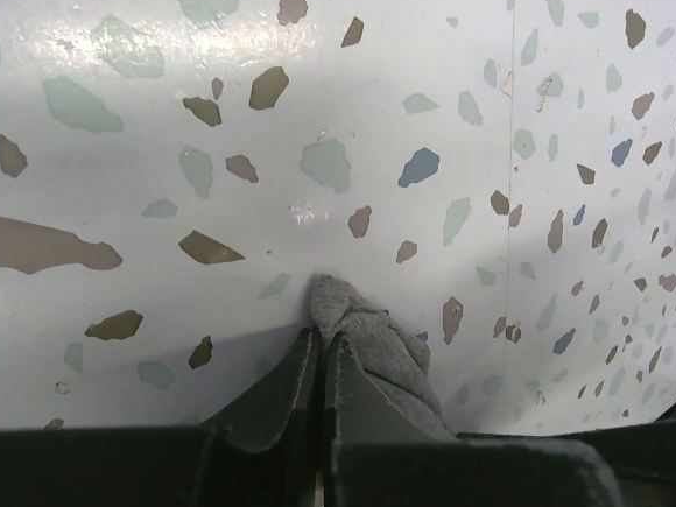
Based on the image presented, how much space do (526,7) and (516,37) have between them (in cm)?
1.1

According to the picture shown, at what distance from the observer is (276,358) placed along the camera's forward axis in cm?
14.8

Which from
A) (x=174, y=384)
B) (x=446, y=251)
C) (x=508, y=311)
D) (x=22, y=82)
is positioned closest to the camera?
(x=22, y=82)

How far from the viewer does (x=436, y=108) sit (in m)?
0.158

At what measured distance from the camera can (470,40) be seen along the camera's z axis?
0.159 metres

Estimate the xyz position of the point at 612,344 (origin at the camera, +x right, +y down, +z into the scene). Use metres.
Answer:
(0.169, 0.056, 0.271)

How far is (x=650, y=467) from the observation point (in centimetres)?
12.2

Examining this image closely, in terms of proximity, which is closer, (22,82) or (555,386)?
(22,82)

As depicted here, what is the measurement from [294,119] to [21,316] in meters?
0.085

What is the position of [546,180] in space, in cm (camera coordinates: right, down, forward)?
(9.3, -3.3, 20.0)

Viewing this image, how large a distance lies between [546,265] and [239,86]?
164mm

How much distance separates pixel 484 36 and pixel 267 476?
165mm

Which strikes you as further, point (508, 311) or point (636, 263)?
point (636, 263)

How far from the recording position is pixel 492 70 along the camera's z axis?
16.8cm

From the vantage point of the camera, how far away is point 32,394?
0.113 meters

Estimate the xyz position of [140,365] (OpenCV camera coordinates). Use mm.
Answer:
(-54, 31, 125)

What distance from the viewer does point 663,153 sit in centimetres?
25.0

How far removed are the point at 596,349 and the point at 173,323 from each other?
243 mm

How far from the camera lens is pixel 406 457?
0.031 metres

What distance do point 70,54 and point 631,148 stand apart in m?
0.247

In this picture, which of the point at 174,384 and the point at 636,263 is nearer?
the point at 174,384

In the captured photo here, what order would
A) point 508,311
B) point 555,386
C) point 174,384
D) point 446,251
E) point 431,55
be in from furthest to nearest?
point 555,386
point 508,311
point 446,251
point 431,55
point 174,384

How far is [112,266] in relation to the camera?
11.6cm
